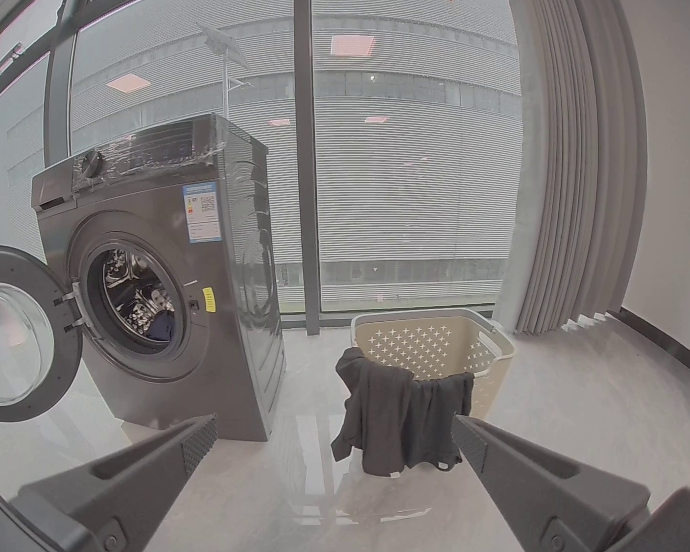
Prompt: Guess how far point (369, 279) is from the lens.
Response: Point (369, 279) sits about 135.1 cm away.

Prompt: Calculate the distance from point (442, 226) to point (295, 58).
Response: Best guess: 103.3 cm.

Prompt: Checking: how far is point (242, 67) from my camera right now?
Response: I'd say 94.7 cm.

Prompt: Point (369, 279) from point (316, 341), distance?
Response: I get 42.9 cm.

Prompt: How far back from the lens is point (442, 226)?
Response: I'd say 127.4 cm.

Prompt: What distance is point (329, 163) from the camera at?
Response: Depth: 114.3 cm.

